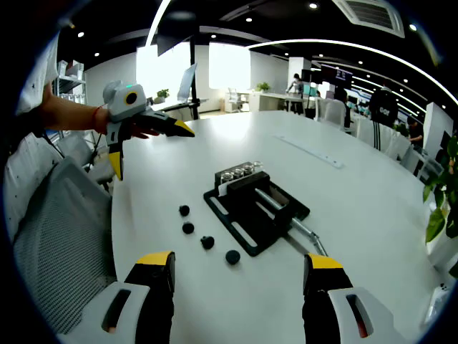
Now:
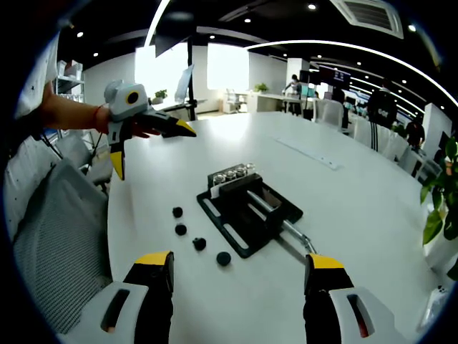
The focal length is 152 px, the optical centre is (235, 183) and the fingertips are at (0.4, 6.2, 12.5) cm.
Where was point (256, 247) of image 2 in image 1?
[265, 245]
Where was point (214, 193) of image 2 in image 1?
[222, 191]
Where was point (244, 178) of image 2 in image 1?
[251, 176]
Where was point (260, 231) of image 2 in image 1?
[268, 229]
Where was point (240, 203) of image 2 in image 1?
[248, 201]
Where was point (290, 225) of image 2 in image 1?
[299, 222]
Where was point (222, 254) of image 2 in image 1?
[231, 252]
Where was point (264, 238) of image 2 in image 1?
[272, 236]
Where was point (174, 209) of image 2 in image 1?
[180, 207]
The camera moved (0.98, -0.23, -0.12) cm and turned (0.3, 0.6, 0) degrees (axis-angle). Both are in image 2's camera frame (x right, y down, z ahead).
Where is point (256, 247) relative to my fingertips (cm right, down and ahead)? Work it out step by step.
Match in image 1: (265, 245)
Lens distortion: small
Corrected for the turn = (265, 245) rotated by (-0.3, -0.6, 0) degrees = (263, 246)
Shift in x = 263 - 256 = 7 px, too small to triangulate
Estimated depth ≈ 20.0 cm
Right of the camera ≈ 2.9 cm
Down from the camera ≈ 9.1 cm
From the fingertips = (right, down, depth) - fingertips = (2.9, 9.1, 20.0) - (0.4, 6.2, 12.5) = (2.5, 2.9, 7.5) cm
If I closed now, would that point be between the fingertips? no
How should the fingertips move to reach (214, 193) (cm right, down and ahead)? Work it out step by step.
Match in image 1: (222, 191)
Lens distortion: small
Corrected for the turn = (222, 191) rotated by (-0.3, -0.6, 0) degrees = (220, 192)
Shift in x = 220 - 214 = 6 px, too small to triangulate
Estimated depth ≈ 24.6 cm
Right of the camera = (x - centre x) * depth / focal length = (214 - 235) * 24.6 / 152 = -3.4 cm
Down from the camera = (y - centre y) * depth / focal length = (193 - 183) * 24.6 / 152 = 1.6 cm
From the fingertips = (right, down, depth) - fingertips = (-3.4, 1.6, 24.6) - (0.4, 6.2, 12.5) = (-3.8, -4.6, 12.1) cm
If I closed now, would that point be between the fingertips? no
